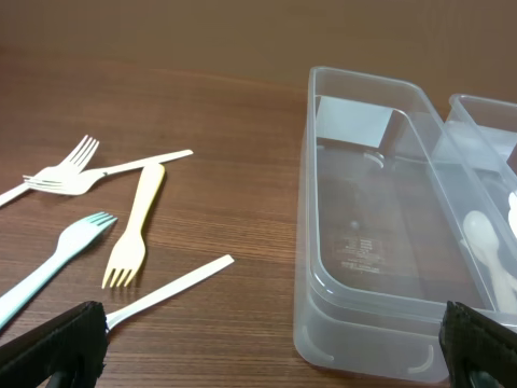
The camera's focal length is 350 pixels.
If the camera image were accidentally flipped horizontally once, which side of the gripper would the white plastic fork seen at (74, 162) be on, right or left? right
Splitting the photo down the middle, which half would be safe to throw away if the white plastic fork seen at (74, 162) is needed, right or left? right
